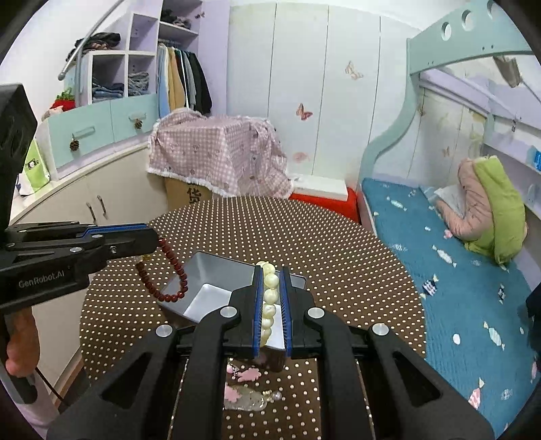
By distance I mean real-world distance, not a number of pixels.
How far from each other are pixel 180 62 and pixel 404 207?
5.723 ft

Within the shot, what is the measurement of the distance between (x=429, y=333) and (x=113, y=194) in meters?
1.38

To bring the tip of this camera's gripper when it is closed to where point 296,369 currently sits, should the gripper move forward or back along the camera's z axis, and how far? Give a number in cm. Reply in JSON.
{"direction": "forward", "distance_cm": 5.7}

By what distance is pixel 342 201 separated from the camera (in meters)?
1.32

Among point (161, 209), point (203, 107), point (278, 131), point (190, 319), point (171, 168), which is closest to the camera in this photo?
point (190, 319)

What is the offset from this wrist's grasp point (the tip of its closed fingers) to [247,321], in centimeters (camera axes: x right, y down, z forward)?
(-1.0, 0.3, -5.5)

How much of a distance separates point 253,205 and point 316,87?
124.6cm

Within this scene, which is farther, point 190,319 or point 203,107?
point 203,107

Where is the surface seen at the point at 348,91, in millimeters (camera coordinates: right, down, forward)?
(558, -916, 1208)

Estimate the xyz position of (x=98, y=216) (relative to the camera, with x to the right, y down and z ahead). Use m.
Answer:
(-0.785, -0.019, 0.715)

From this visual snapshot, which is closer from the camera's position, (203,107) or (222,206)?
(222,206)

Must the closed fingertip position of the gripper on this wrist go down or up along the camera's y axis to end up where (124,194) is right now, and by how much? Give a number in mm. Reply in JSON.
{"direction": "up", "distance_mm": 168}

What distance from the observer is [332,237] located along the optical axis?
397 mm

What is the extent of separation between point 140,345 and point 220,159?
0.95 metres

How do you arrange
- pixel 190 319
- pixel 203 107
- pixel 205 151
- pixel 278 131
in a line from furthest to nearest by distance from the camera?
pixel 278 131, pixel 203 107, pixel 205 151, pixel 190 319

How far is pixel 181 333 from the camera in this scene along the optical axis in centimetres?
6.7

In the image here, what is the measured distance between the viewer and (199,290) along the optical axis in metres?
0.27

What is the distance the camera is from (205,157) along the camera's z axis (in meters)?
0.97

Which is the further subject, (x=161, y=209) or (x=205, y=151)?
(x=161, y=209)

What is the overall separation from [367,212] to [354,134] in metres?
0.63

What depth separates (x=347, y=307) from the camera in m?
0.26

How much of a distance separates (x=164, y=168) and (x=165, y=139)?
0.17 meters

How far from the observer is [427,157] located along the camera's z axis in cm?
124.4

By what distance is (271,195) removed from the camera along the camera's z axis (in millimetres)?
1373

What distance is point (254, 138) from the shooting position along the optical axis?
1193 mm

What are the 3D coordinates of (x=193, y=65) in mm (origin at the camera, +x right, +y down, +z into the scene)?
(-540, -1090, 1101)

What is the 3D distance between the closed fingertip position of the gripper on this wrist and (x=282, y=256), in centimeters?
22.3
